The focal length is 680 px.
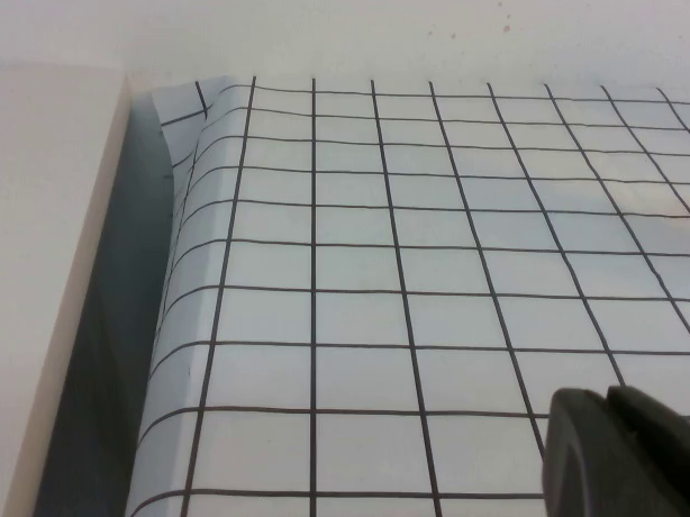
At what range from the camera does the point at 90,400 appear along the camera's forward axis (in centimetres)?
68.9

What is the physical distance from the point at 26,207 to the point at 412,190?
26.3cm

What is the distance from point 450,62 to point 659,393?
0.374 metres

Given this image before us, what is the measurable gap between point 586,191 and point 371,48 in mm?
233

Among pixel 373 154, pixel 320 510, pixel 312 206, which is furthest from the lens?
pixel 373 154

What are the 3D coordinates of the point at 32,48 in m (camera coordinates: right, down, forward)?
(-0.269, -0.180, 0.588)

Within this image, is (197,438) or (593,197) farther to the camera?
(593,197)

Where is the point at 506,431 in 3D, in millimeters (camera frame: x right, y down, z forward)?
(74, 80, 314)

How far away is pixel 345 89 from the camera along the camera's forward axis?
601 mm

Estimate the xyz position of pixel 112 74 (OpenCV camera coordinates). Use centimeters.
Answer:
(-20.9, -16.6, 61.6)

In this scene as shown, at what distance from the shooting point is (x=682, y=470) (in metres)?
0.087

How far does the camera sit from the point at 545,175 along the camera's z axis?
1.645ft

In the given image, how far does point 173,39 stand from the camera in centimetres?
58.9

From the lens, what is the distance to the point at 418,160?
510 millimetres

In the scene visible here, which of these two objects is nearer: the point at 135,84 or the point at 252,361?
the point at 252,361

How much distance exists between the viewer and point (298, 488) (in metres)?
0.284

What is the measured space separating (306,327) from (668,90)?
1.525 feet

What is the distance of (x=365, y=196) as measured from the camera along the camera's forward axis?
0.466 m

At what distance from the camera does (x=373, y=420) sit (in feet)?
1.029

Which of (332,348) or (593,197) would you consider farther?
(593,197)

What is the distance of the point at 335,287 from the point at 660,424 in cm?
29.6

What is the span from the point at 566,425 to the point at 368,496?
0.199 m

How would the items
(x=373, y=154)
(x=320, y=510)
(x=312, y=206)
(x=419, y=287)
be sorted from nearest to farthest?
(x=320, y=510) < (x=419, y=287) < (x=312, y=206) < (x=373, y=154)
